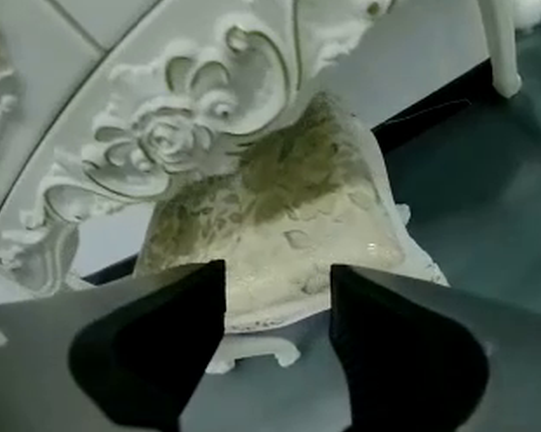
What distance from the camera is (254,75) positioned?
103 mm

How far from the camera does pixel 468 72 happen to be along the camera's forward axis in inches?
20.49

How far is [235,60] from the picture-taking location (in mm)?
97

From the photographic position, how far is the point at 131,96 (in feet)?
0.36

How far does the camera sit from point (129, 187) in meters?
0.15

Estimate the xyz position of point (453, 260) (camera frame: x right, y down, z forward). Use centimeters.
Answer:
(38.6, 11.2, 51.3)

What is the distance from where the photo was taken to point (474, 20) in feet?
1.34

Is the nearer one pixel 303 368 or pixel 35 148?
pixel 35 148

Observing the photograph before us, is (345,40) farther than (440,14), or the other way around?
(440,14)

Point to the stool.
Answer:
[277,197]

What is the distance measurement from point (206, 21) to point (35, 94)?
0.10m

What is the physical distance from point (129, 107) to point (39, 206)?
0.12 metres

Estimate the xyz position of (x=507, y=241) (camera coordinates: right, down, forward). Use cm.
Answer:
(48.3, 8.0, 44.9)

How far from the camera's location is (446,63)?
50.4 cm

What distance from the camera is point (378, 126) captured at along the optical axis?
0.64m

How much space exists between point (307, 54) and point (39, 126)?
154 millimetres

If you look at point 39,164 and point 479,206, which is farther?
point 479,206

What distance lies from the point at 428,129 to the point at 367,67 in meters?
0.29
